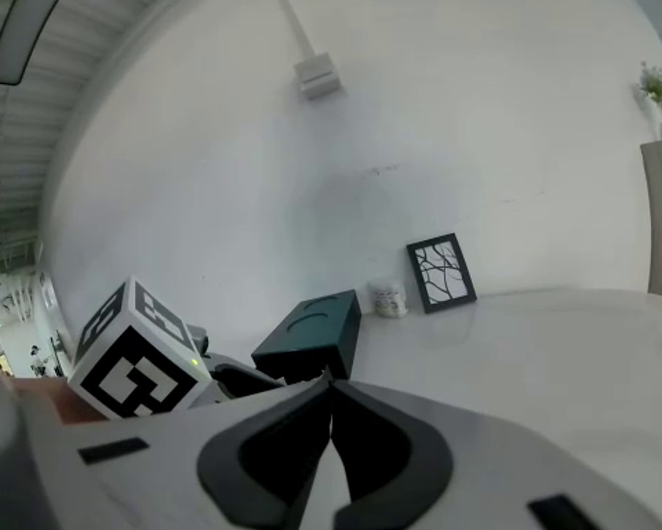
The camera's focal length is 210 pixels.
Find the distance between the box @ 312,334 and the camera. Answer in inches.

12.5 inches

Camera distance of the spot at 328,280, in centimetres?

49.7 centimetres

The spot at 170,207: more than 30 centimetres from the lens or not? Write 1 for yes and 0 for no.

1

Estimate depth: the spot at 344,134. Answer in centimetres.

41.9 centimetres

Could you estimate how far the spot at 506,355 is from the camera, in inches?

8.7 inches

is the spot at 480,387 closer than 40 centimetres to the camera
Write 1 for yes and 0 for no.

1

